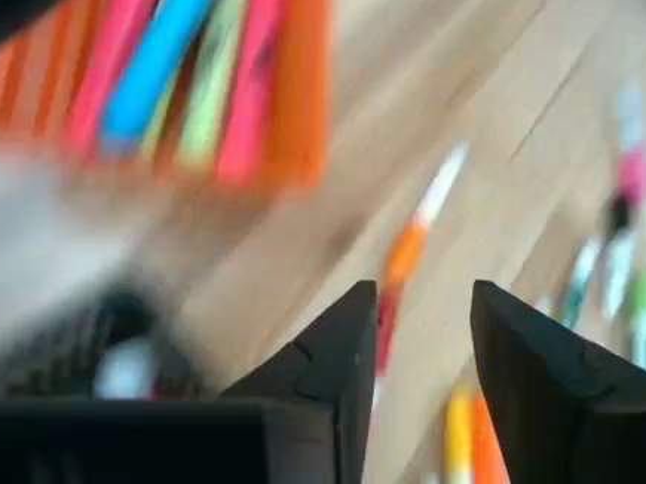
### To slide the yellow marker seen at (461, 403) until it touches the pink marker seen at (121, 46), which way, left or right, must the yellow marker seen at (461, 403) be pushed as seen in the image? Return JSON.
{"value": "left"}

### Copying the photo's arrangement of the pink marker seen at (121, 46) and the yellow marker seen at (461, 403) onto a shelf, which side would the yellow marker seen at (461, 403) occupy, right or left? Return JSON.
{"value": "right"}

